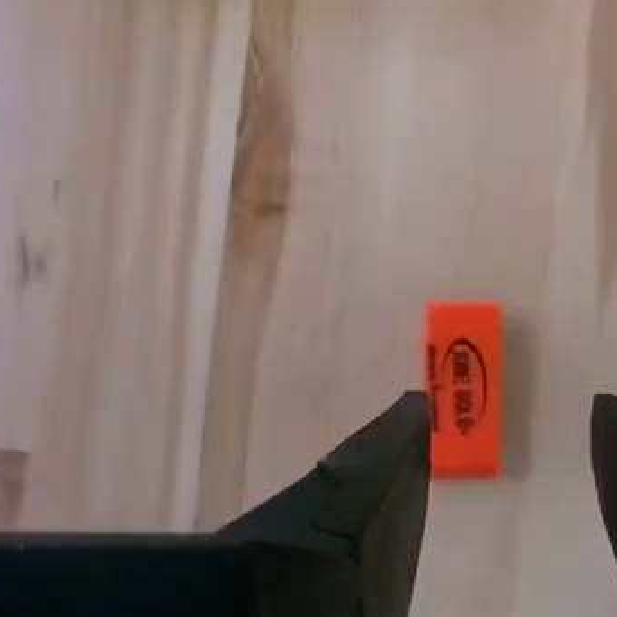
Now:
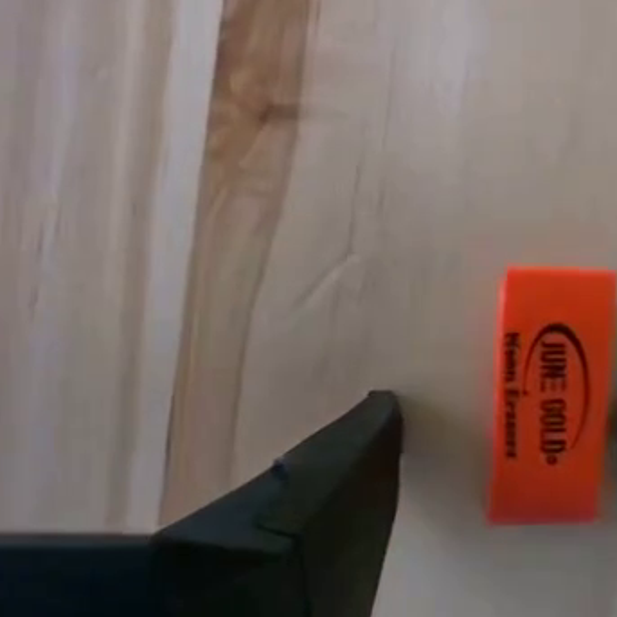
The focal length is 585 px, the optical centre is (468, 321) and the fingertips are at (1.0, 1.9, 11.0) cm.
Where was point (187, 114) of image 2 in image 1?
[213, 217]
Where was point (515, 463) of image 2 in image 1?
[440, 435]
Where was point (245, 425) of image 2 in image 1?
[256, 422]
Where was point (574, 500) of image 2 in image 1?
[483, 461]
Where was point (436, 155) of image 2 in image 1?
[377, 231]
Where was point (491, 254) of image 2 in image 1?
[415, 293]
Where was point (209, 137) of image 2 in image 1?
[228, 232]
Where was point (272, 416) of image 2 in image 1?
[274, 415]
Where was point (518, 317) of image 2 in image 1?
[436, 335]
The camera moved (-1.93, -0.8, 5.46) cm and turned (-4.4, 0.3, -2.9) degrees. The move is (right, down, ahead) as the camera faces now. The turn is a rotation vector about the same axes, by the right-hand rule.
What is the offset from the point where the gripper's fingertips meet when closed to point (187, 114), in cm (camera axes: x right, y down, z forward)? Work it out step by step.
Same point in image 1: (213, 217)
Lens distortion: small
Without the rotation = (213, 217) rotated by (4.4, -0.3, 2.9) degrees = (212, 156)
Shift in y = 156 - 114 = 42 px
Pixels from centre = 156 - 321 = -165 px
Depth = (focal length × move down - pixels from centre × move ahead) / shift = (585 × (-0.8) - (-165) × 5.46) / 42 = (-468 - (-900.9)) / 42 = 432.9 / 42 = 10.3 cm
Right of the camera = (x - centre x) × depth / focal length = (187 - 468) × 10.3 / 585 = -4.9 cm
Down from the camera = (y - centre y) × depth / focal length = (114 - 321) × 10.3 / 585 = -3.6 cm
Offset = (right, down, depth) - fingertips = (-4.9, -3.6, 10.3) - (1.0, 1.9, 11.0) = (-5.9, -5.5, -0.7) cm
Is that point where the fingertips would close? no
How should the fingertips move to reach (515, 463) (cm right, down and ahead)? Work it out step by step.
Same point in image 1: (440, 435)
Lens distortion: small
Without the rotation = (440, 435) rotated by (4.4, -0.3, 2.9) degrees = (433, 387)
Shift in x = 433 - 515 = -82 px
Pixels from centre = 433 - 468 = -35 px
Depth = (focal length × move right - pixels from centre × move ahead) / shift = (585 × (-1.93) - (-35) × 5.46) / (-82) = (-1129.05 - (-191.1)) / (-82) = -937.95 / (-82) = 11.4 cm
Right of the camera = (x - centre x) × depth / focal length = (515 - 468) × 11.4 / 585 = 0.9 cm
Down from the camera = (y - centre y) × depth / focal length = (463 - 321) × 11.4 / 585 = 2.8 cm
Offset = (right, down, depth) - fingertips = (0.9, 2.8, 11.4) - (1.0, 1.9, 11.0) = (-0.1, 0.9, 0.4) cm
Is that point where the fingertips would close? maybe
